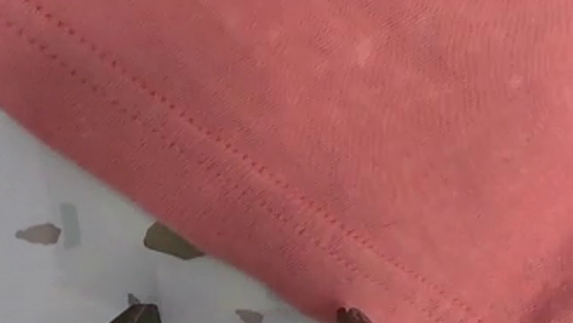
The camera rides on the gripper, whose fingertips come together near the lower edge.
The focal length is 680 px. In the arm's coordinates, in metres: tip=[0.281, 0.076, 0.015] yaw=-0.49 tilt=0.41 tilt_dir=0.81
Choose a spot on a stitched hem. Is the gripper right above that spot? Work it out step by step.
Stitched hem: pixel (259, 204)
Going straight down, the gripper lands at: (244, 301)
Gap right in the picture: about 0.004 m
Gap up in the picture: about 0.025 m
Picture right, in the arm's axes = (cos(yaw), sin(yaw)) = (cos(-0.49), sin(-0.49)) = (0.882, -0.471)
Picture up, in the arm's axes = (-sin(yaw), cos(yaw)) = (0.471, 0.882)
Move = gap right * picture right + gap up * picture up = 0.004 * (0.882, -0.471) + 0.025 * (0.471, 0.882) = (0.015, 0.020) m
Target = tip + move = (0.281, 0.076) + (0.015, 0.020) = (0.296, 0.096) m
Distance to move = sqrt(0.015^2 + 0.020^2) = 0.025 m
Lined up (within 0.02 m)? 0.025 >= 0.02, so no
